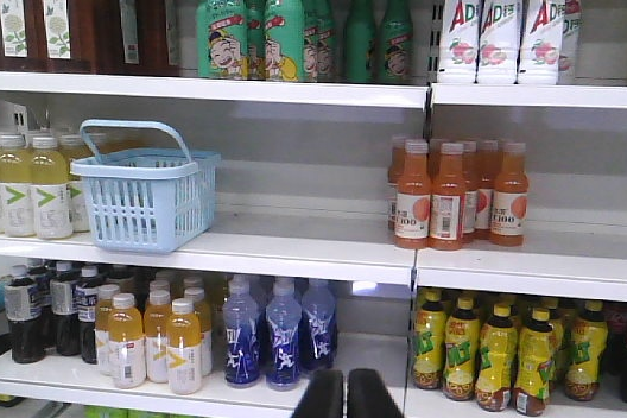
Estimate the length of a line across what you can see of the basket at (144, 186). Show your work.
True span ~ 25.2 cm
Edges: (82, 181), (213, 192)
Span in the image = sqrt((213 - 82)**2 + (192 - 181)**2) = 131 px
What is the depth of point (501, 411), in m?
1.109
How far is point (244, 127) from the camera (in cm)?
131.7
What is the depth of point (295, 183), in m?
1.332
